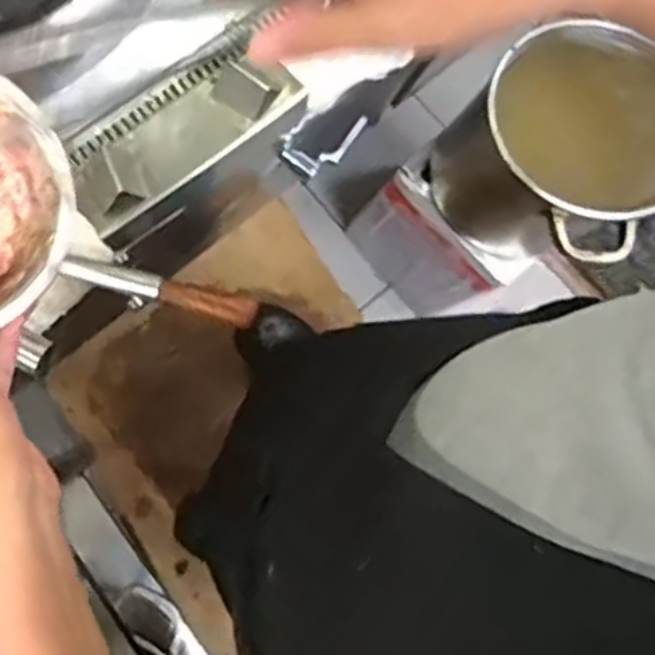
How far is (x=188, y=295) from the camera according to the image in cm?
69.5

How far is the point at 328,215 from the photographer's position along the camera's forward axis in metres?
1.515

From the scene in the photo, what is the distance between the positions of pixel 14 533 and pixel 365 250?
4.196ft

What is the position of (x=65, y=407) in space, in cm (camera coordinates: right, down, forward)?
(-45.2, 13.5, 137.3)

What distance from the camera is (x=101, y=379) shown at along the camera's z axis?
4.650 ft

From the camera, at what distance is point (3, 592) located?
0.329 m

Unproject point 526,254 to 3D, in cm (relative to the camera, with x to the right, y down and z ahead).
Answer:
(27.3, -11.3, 124.6)

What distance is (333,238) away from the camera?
152.7cm

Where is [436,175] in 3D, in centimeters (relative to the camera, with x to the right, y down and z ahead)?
(15.0, -22.5, 121.5)

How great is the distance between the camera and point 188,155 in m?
0.745

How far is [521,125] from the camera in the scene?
107.5cm

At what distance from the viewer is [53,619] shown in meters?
0.340

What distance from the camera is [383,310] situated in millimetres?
1558
